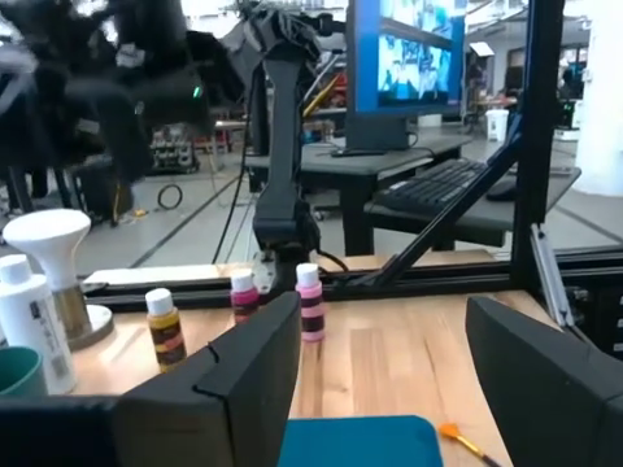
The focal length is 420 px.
1. Distance from the jaw tips to the teal cup along the approach axis (mm)?
185 millimeters ahead.
2. In the picture from the camera on the wrist, what's the up/down difference between the teal cup and the gripper's direction line (mm)?
About 158 millimeters down.
3. Which side would I find the teal cup on relative to my fingers, left or right?
Going by the photo, left.
